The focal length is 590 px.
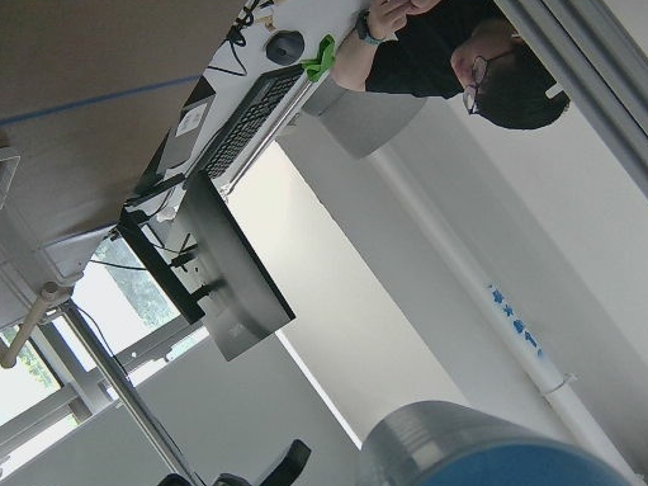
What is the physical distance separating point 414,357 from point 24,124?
2.08 m

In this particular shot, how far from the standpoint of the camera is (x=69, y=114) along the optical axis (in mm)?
677

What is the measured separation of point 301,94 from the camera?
147.4cm

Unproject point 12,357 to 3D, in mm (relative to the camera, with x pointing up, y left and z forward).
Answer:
(-142, 387, 727)

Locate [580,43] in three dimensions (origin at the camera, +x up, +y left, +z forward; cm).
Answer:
(16.5, -21.2, 49.3)

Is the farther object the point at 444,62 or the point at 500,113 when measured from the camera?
the point at 444,62

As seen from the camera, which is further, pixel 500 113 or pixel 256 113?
pixel 256 113

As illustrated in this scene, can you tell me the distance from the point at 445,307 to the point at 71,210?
1.88m

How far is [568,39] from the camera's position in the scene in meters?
0.50

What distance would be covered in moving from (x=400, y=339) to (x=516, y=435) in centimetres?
235.9

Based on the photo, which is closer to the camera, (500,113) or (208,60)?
(208,60)

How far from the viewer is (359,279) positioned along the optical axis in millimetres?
2516

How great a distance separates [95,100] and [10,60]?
0.16 m

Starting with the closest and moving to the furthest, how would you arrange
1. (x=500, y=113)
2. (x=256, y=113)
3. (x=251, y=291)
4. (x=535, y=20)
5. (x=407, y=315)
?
1. (x=535, y=20)
2. (x=251, y=291)
3. (x=500, y=113)
4. (x=256, y=113)
5. (x=407, y=315)

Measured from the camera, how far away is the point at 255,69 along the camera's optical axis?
1.19m

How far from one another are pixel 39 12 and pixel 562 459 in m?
0.52

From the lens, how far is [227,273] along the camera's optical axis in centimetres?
114.1

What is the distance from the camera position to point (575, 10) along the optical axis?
488mm

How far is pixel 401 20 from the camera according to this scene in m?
1.24

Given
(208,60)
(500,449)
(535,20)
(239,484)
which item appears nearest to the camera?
(500,449)

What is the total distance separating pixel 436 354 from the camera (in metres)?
2.42

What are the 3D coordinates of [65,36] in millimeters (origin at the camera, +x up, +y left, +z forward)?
(193, 242, 553)

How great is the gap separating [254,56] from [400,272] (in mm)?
1522
